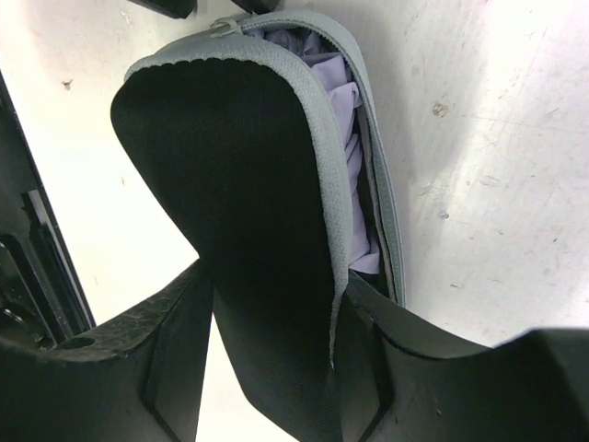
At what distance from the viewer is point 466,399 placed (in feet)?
0.162

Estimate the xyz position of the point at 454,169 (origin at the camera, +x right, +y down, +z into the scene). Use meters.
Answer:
(0.058, -0.019, 0.148)

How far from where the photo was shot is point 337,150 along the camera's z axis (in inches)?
3.83

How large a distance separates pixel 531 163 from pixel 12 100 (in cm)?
22.7

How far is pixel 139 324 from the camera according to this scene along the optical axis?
8.4 cm

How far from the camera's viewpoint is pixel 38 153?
204 millimetres

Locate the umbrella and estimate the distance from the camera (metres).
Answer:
[342, 99], 0.106 metres

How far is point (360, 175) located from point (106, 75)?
0.117 m

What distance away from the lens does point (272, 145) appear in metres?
0.098

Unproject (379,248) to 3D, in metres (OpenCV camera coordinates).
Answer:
(0.029, 0.009, 0.137)

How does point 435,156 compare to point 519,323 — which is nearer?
point 435,156

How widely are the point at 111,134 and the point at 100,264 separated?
0.336ft

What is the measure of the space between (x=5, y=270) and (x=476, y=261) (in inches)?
12.10

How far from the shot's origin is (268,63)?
0.092 m

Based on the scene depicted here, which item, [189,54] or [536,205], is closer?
[189,54]

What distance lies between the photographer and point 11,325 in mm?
289

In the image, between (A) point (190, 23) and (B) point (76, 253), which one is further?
(B) point (76, 253)

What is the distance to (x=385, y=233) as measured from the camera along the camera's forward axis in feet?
0.448
